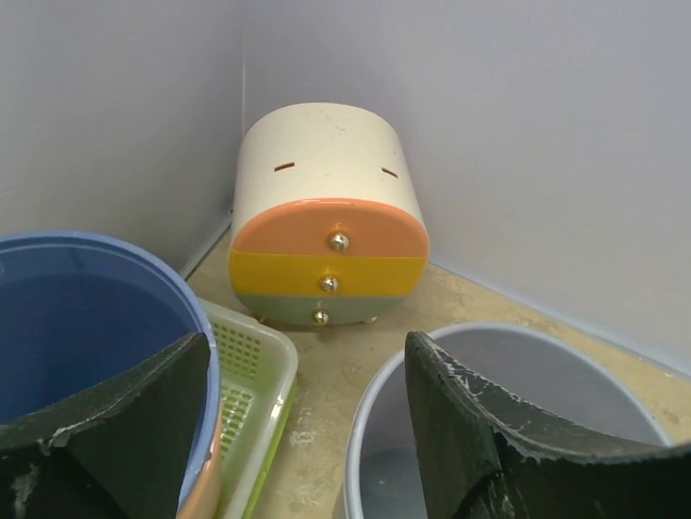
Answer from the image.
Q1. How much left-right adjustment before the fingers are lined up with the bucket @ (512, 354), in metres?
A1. Approximately 0.160 m to the right.

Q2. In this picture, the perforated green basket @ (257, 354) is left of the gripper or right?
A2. Left, no doubt.

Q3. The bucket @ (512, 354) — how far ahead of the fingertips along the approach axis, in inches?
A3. Roughly 4.9 in ahead of the tips.

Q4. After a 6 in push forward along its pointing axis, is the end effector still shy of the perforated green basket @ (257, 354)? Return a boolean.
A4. true

